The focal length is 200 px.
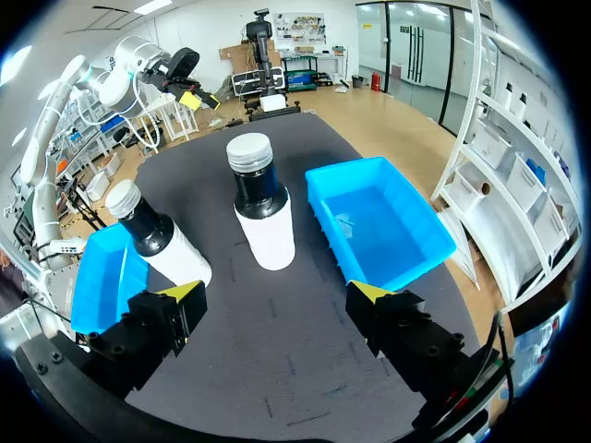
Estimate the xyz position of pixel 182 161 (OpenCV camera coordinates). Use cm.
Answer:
(-32.1, -17.3, 53.6)

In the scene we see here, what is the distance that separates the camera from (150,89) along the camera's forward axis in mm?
2589

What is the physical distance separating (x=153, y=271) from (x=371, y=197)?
0.450 meters

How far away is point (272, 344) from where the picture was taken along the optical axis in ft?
0.723

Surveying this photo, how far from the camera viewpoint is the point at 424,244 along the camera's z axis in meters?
0.269

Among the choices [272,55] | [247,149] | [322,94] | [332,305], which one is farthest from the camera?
[322,94]

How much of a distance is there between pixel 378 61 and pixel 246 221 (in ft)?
16.001

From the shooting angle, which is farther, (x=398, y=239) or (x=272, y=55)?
(x=272, y=55)

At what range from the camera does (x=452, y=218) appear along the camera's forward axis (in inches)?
38.77

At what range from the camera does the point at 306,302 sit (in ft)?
0.840

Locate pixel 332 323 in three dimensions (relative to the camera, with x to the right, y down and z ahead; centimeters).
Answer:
(6.5, 14.6, 23.1)

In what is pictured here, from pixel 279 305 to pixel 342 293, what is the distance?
0.091 metres

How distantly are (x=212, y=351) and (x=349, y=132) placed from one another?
2.357 meters

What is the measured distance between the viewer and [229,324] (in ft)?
0.790

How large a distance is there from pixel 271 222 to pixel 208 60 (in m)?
4.190

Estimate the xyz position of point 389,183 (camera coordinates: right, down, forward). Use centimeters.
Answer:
(20.2, -6.4, 33.8)

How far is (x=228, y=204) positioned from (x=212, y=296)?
19.5 centimetres

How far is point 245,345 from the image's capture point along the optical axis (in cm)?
22.1

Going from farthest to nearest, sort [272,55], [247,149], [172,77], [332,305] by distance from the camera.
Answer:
[272,55]
[172,77]
[332,305]
[247,149]

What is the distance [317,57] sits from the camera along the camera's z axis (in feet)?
10.153

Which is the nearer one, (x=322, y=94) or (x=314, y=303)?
(x=314, y=303)

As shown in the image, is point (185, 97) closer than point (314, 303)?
No

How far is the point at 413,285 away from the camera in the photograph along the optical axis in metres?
0.242
